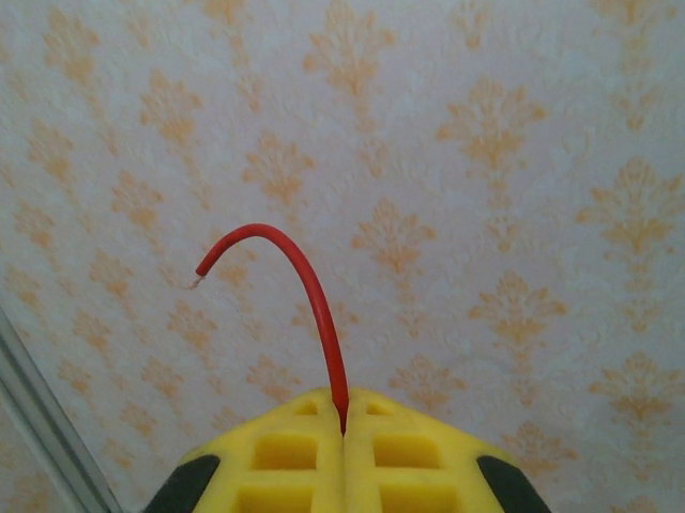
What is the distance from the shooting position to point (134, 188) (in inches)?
13.70

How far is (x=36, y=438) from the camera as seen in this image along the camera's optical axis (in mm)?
525

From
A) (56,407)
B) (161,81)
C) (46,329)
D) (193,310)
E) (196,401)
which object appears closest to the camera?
(161,81)

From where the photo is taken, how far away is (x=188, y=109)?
0.982ft

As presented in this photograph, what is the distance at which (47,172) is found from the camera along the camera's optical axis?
374 millimetres

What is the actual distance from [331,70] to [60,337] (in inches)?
17.41

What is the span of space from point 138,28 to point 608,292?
0.353m

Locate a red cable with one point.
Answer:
[318,294]

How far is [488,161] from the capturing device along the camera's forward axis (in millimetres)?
245

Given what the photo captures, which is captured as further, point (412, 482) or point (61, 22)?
point (61, 22)

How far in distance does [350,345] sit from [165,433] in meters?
0.292

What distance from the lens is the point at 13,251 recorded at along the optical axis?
1.443 ft

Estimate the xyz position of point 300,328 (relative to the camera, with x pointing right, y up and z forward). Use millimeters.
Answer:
(-39, -63, 347)

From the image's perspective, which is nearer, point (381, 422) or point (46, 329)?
point (381, 422)

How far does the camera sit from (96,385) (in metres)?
0.492

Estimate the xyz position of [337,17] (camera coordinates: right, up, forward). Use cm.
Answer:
(-0.5, 13.7, 24.1)

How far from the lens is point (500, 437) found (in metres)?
0.322

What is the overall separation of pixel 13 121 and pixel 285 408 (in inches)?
16.69
